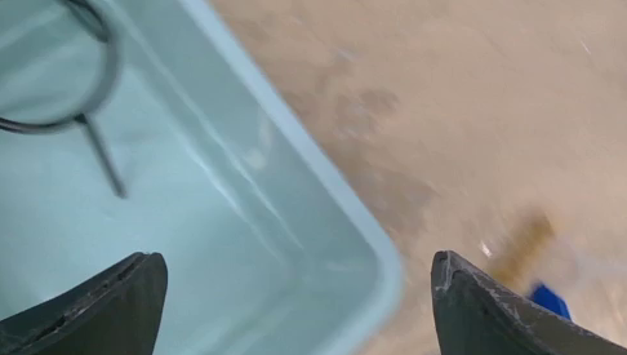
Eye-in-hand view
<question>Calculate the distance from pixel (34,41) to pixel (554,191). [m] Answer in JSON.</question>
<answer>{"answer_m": 0.445}</answer>
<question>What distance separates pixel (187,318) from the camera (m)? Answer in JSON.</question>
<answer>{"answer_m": 0.403}</answer>
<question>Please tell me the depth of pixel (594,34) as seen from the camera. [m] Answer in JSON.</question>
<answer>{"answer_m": 0.548}</answer>
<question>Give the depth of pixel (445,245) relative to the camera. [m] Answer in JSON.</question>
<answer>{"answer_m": 0.467}</answer>
